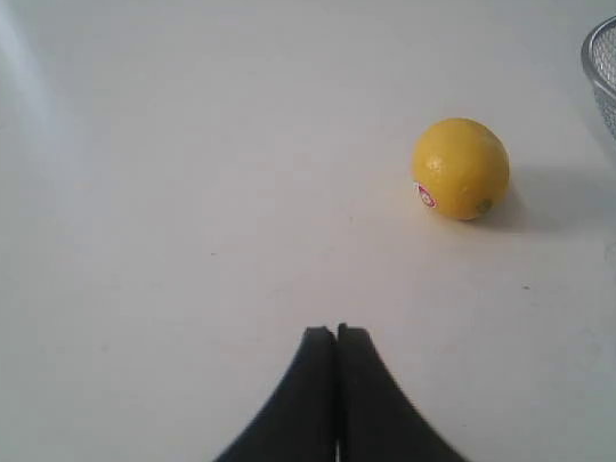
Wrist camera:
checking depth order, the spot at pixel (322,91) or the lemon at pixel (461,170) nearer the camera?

the lemon at pixel (461,170)

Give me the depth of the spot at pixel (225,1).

636mm

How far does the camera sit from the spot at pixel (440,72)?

489mm

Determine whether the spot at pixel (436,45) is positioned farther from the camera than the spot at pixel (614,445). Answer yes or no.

yes

